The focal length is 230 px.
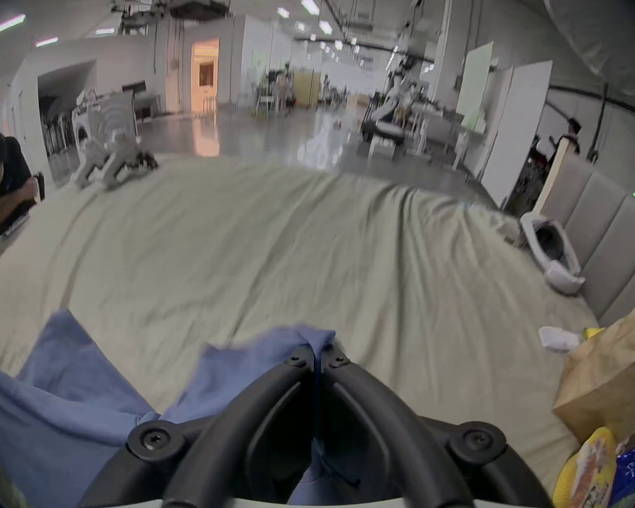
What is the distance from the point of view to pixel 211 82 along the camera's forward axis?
493.3 cm

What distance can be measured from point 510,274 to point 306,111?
6415 mm

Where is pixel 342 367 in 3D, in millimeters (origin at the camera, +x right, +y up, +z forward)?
(10, -44, 82)

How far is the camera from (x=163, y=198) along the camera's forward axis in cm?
48.2

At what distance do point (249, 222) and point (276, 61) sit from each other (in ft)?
23.47

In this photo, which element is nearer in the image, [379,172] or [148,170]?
[148,170]

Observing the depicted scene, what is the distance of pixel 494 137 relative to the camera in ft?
7.04

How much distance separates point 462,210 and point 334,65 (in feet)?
21.45

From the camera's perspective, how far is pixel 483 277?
1.269ft

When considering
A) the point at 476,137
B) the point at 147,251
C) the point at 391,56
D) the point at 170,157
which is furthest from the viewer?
the point at 391,56

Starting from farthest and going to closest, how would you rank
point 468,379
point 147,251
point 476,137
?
point 476,137 → point 147,251 → point 468,379

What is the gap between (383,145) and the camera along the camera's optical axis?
2.76m

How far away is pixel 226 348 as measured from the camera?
240 millimetres

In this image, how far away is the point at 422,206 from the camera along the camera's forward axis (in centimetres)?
58.9

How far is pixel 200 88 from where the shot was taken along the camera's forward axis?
4974mm

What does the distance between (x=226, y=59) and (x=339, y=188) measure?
22.882 feet

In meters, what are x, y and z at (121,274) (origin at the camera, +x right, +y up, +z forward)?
(-0.324, -0.035, 0.288)

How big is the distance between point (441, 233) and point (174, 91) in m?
7.74

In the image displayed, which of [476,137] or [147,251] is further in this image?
[476,137]

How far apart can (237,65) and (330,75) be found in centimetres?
259.4

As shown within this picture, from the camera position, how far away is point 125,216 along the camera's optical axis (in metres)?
0.41

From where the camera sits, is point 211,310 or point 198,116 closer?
point 211,310

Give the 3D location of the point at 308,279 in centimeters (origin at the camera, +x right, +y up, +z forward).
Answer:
(-1.4, -3.8, 34.0)
